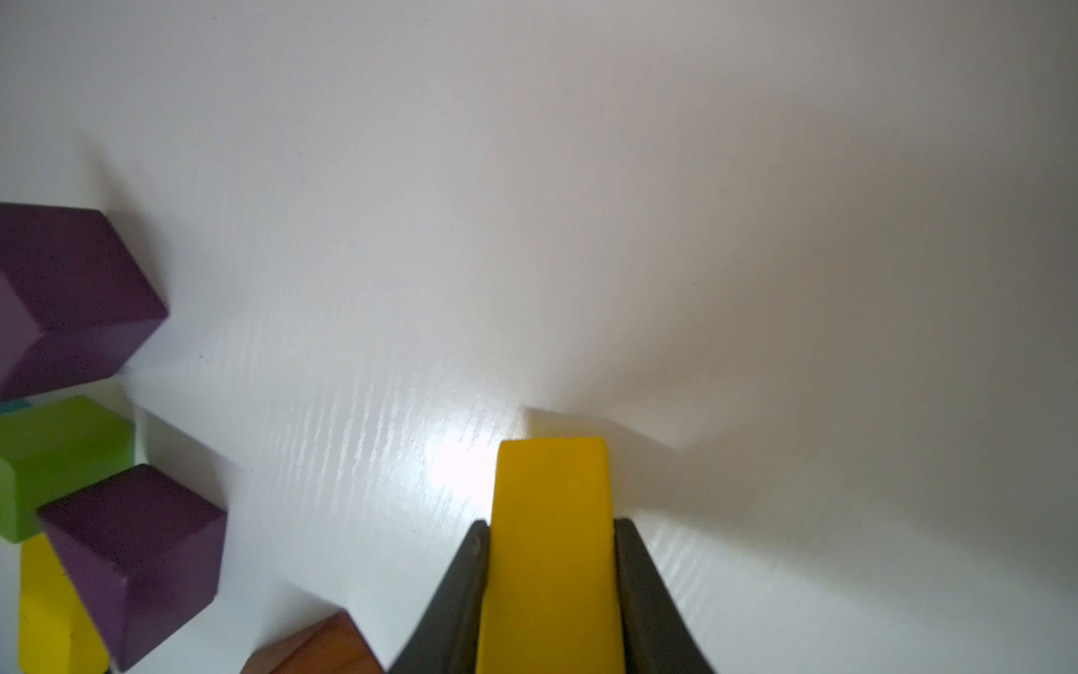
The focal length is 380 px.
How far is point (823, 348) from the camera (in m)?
0.091
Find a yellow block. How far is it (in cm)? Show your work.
Pixel: (552, 609)
Endpoints: (490, 556), (614, 556)
Apparent size = 614 - 490 = 124 px
True size ≈ 2.8 cm
Distance from the camera = focal length * true size / apparent size = 380 * 2.8 / 124 = 8.6 cm
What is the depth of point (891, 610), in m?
0.099
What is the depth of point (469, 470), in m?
0.116
